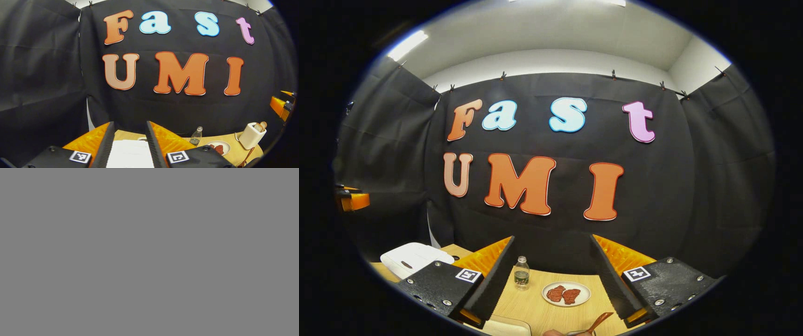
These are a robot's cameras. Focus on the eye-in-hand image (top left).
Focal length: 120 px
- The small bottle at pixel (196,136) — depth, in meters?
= 0.443
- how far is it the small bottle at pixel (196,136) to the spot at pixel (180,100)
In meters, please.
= 0.309
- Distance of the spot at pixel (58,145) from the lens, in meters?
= 0.556
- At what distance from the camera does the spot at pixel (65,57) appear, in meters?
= 0.691
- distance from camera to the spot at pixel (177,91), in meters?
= 0.700
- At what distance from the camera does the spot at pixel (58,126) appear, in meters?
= 0.588
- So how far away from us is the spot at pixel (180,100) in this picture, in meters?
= 0.705
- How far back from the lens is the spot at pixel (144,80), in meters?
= 0.733
